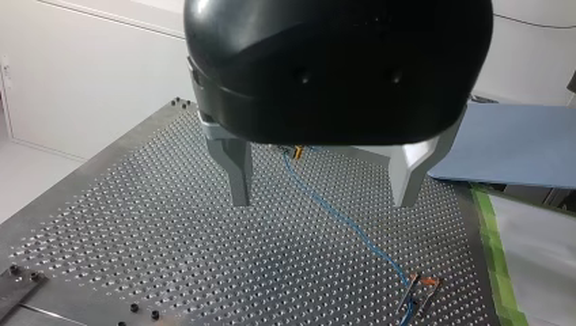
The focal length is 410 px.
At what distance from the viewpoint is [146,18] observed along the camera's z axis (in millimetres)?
1579

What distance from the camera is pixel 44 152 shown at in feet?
6.419

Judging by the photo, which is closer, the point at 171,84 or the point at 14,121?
the point at 171,84

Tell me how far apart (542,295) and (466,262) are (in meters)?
0.142

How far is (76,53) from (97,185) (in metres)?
1.158

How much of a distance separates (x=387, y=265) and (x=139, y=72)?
4.335 feet

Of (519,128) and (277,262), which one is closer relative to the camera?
(277,262)

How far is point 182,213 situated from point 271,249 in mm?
171

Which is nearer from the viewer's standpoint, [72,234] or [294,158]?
[72,234]

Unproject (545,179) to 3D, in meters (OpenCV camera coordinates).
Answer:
(0.619, 0.010, 1.014)

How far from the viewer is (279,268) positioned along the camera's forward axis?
2.190 feet

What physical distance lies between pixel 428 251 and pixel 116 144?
672mm

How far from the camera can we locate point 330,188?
0.909 m

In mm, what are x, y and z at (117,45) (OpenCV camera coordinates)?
(-676, -504, 1600)

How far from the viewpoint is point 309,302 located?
0.619 metres

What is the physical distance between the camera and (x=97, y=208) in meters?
0.698

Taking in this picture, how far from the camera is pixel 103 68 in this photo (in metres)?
1.663

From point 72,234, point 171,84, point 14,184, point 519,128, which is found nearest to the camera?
point 72,234

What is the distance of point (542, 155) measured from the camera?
110.6cm

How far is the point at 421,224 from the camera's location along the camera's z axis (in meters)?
0.860

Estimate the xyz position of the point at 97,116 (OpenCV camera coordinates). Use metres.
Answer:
(-0.841, -0.257, 1.782)

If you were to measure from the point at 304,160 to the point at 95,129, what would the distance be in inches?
48.49

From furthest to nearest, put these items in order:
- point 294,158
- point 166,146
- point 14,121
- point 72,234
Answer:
point 14,121, point 294,158, point 166,146, point 72,234
